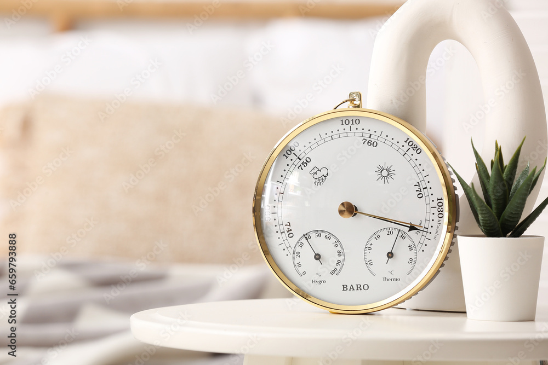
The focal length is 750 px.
Operator: How far back from the lens is the white plant pot?
(A) 944 mm
(B) 459 mm
Robot: B
Operator: Tell me the distance between the camera and the green aloe leaf seen at (x=480, y=210).
(A) 200 mm
(B) 466 mm
(C) 711 mm
(D) 305 mm
Robot: B
Operator: Estimate depth: the point at (x=468, y=271).
(A) 264 mm
(B) 472 mm
(C) 148 mm
(D) 83 mm
Robot: B
